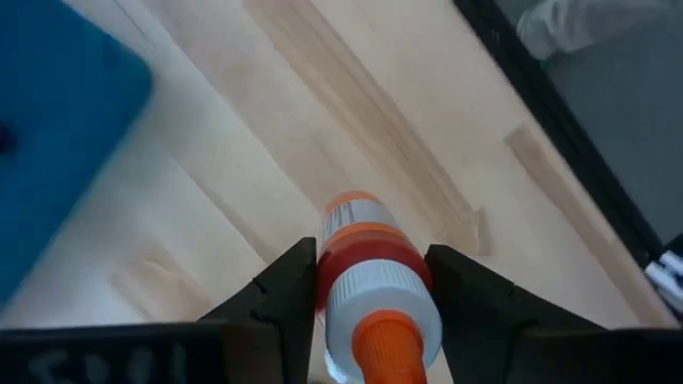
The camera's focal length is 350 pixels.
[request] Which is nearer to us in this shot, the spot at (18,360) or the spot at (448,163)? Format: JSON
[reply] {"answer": "spot at (18,360)"}
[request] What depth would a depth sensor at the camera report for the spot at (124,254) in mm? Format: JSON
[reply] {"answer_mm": 216}
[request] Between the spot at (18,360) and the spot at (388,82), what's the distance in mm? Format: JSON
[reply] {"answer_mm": 202}
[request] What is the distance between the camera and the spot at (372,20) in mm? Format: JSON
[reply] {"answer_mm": 203}
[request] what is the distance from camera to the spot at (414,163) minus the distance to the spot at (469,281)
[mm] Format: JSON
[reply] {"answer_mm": 136}
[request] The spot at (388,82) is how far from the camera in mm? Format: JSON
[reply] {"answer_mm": 208}
